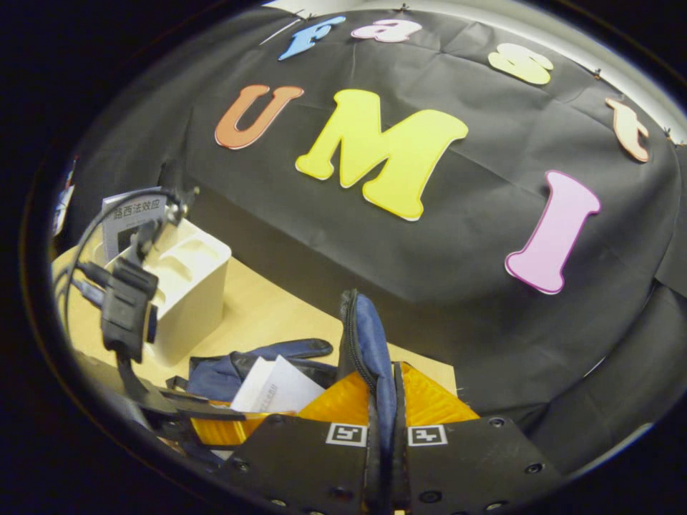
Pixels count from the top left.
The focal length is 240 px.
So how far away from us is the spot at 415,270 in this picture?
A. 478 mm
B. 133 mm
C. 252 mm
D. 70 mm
A
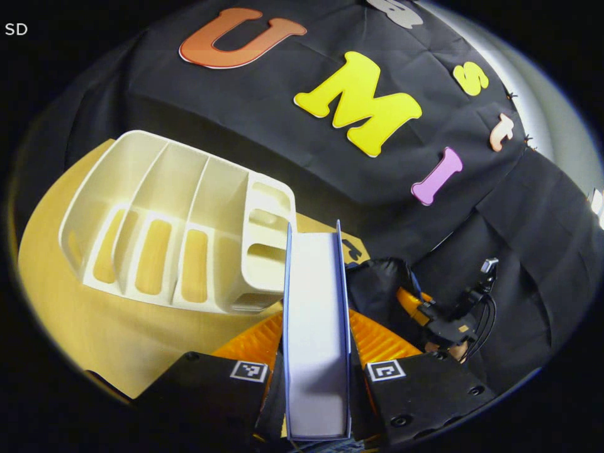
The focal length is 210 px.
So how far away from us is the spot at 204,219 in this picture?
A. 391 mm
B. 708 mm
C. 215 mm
A
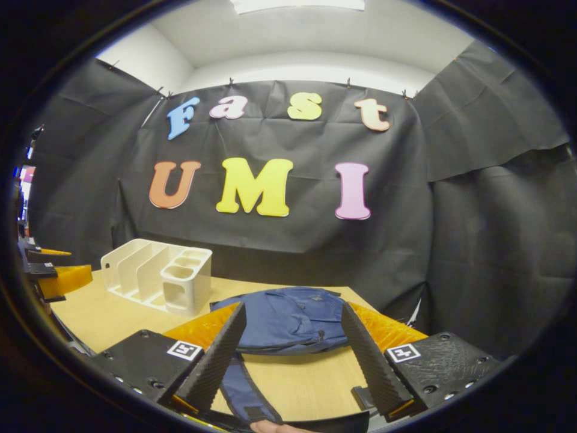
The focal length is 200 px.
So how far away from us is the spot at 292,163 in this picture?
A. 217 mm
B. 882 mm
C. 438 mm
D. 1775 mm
B
